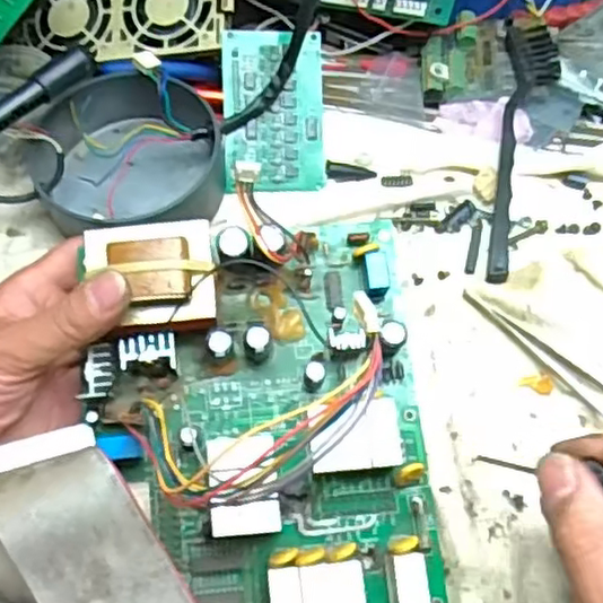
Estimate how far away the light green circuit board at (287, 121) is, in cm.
45.3
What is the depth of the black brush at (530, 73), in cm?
44.7
